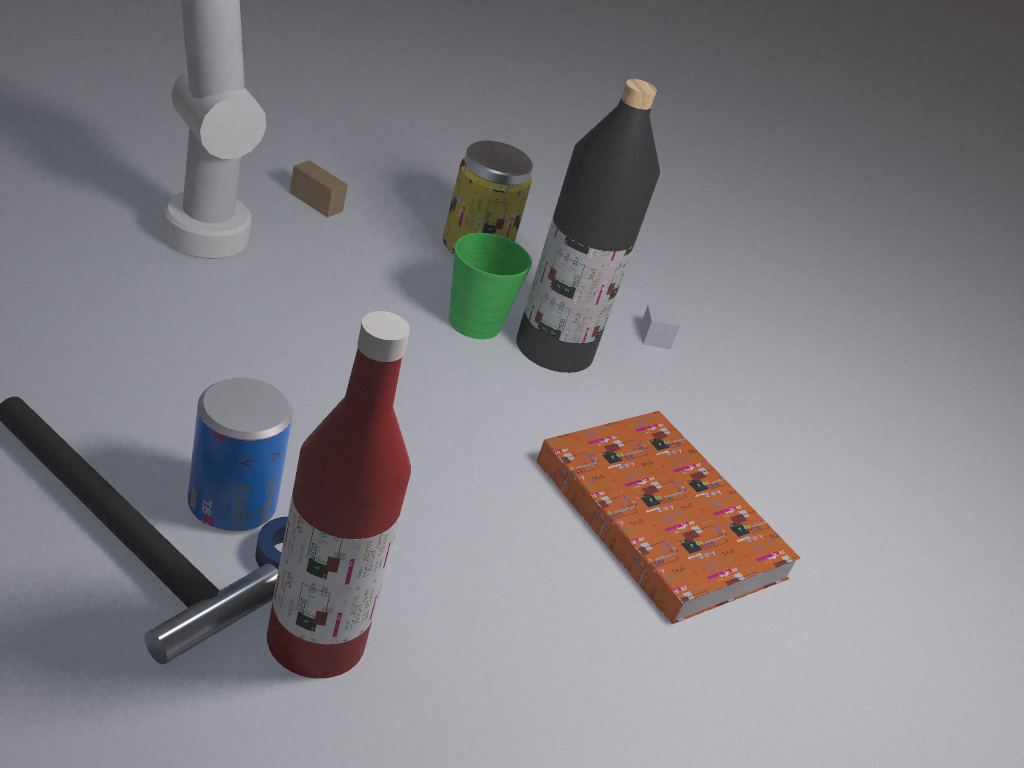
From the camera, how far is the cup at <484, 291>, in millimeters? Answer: 1230mm
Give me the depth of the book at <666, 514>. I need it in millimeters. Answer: 1084mm
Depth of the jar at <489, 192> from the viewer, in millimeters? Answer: 1330mm
